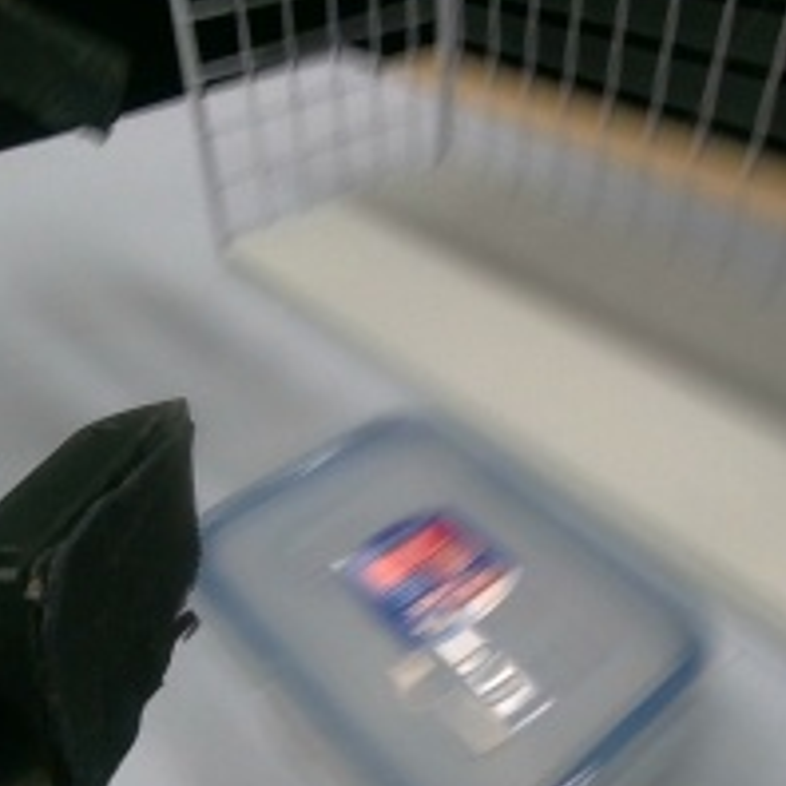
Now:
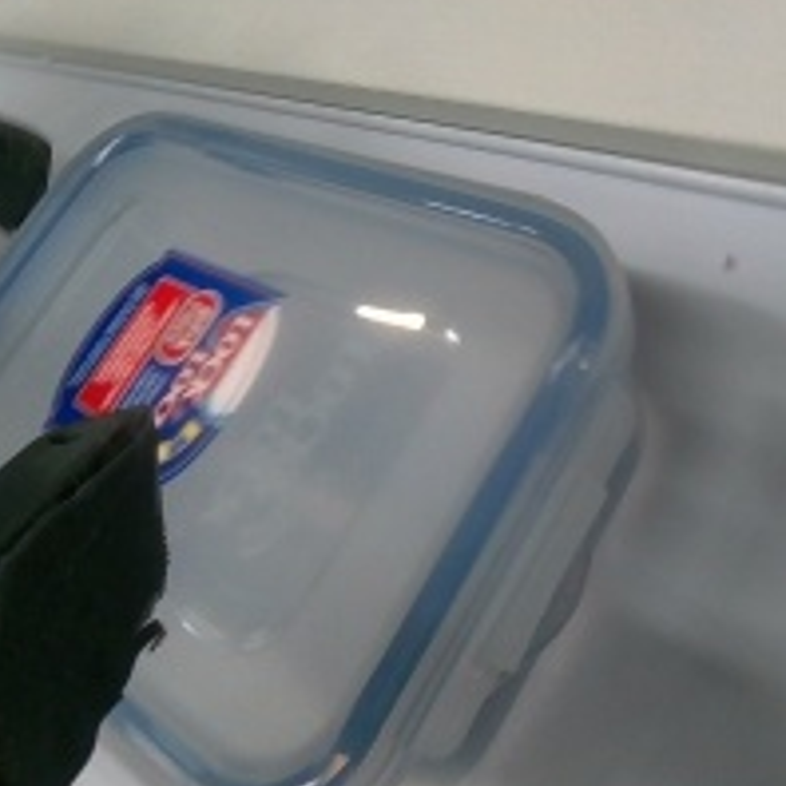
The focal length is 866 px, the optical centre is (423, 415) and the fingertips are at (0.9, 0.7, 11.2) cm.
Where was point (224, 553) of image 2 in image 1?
[458, 700]
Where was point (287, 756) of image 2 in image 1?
out of view
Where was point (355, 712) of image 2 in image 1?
out of view
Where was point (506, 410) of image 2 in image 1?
[636, 691]
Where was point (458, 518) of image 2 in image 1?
[602, 734]
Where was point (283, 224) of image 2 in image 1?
[521, 527]
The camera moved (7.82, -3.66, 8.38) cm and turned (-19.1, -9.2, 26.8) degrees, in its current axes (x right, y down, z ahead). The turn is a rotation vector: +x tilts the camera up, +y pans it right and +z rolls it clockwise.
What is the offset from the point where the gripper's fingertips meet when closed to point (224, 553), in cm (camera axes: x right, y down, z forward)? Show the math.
In image 1: (458, 700)
Lens distortion: small
Without the rotation = (458, 700) rotated by (19.1, 9.2, -26.8) degrees = (649, 338)
Parallax in x = 649 − 224 = 425 px
Pixels from centre = 649 − 423 = 226 px
Depth = (focal length × move right − pixels from centre × move ahead) ÷ parallax = (866 × 7.82 − 226 × 8.38) ÷ 425 = (6772.12 − 1893.88) ÷ 425 = 4878.24 ÷ 425 = 11.5 cm
Right of the camera = (x − centre x) × depth ÷ focal length = (224 − 423) × 11.5 ÷ 866 = -2.6 cm
Down from the camera = (y − centre y) × depth ÷ focal length = (553 − 415) × 11.5 ÷ 866 = 1.8 cm
Offset = (right, down, depth) − fingertips = (-2.6, 1.8, 11.5) − (0.9, 0.7, 11.2) = (-3.5, 1.1, 0.3) cm
Is that point where the fingertips would close? maybe
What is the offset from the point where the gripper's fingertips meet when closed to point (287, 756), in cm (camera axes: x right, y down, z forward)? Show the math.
In image 1: out of view, so can't triangulate
Estimated depth ≈ 10.1 cm
Right of the camera = (x − centre x) × depth ÷ focal length = (287 − 423) × 10.1 ÷ 866 = -1.6 cm
Down from the camera = (y − centre y) × depth ÷ focal length = (756 − 415) × 10.1 ÷ 866 = 4.0 cm
Offset = (right, down, depth) − fingertips = (-1.6, 4.0, 10.1) − (0.9, 0.7, 11.2) = (-2.5, 3.3, -1.1) cm
Is that point where the fingertips would close? no
